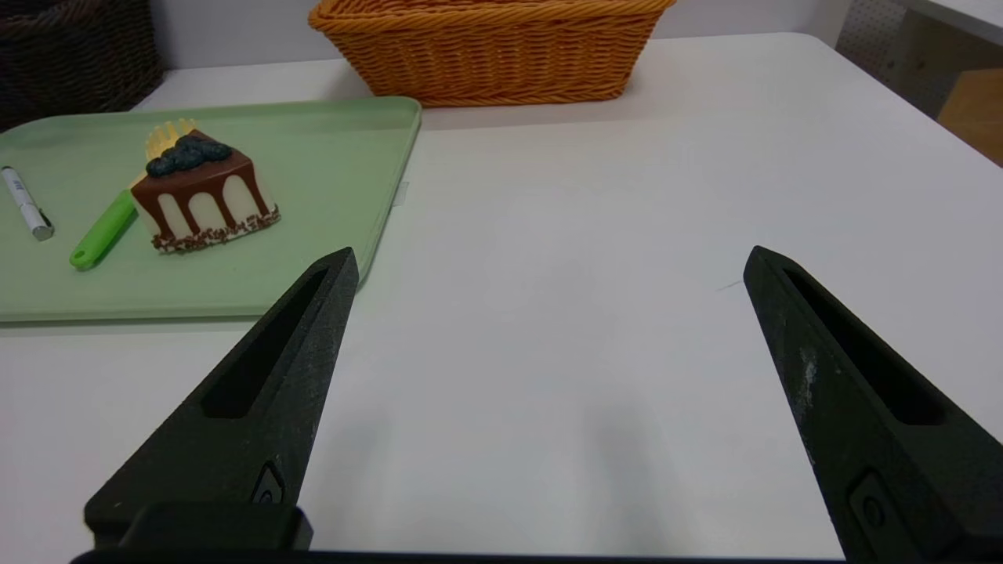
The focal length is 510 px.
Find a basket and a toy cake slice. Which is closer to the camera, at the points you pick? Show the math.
Basket: pixel (443, 52), depth: about 40.3 cm
Toy cake slice: pixel (204, 202), depth: about 29.7 cm
Depths: 29.7 < 40.3
Answer: toy cake slice
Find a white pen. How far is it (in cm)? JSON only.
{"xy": [40, 225], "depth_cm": 32.8}
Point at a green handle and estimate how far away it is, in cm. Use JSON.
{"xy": [116, 216], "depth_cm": 32.6}
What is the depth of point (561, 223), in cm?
30.9
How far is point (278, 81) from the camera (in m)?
0.53
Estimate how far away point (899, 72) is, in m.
0.76
